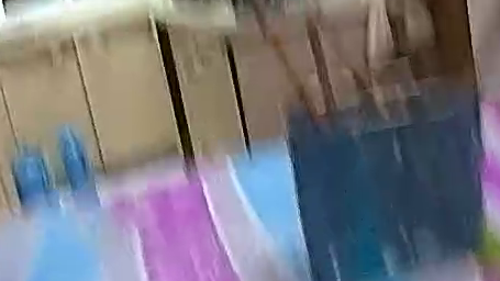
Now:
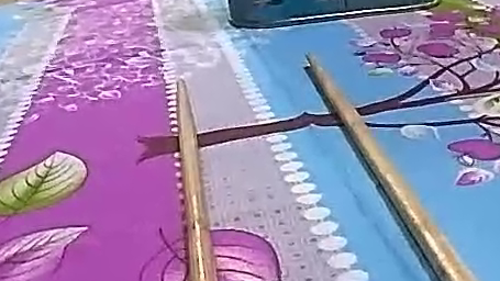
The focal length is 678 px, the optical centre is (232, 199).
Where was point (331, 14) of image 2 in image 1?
[399, 273]
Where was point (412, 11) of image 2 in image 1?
[467, 267]
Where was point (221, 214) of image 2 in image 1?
out of view
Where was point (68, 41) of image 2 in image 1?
out of view
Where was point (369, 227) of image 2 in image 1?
out of view
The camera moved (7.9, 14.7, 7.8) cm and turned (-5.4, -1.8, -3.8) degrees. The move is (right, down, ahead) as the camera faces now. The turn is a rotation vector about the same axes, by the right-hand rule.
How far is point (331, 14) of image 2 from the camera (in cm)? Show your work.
Match in image 1: (399, 273)
Lens distortion: too large to triangulate
Depth ≈ 42.8 cm
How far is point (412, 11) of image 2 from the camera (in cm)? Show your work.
Match in image 1: (467, 267)
Lens distortion: too large to triangulate
Depth ≈ 42.2 cm
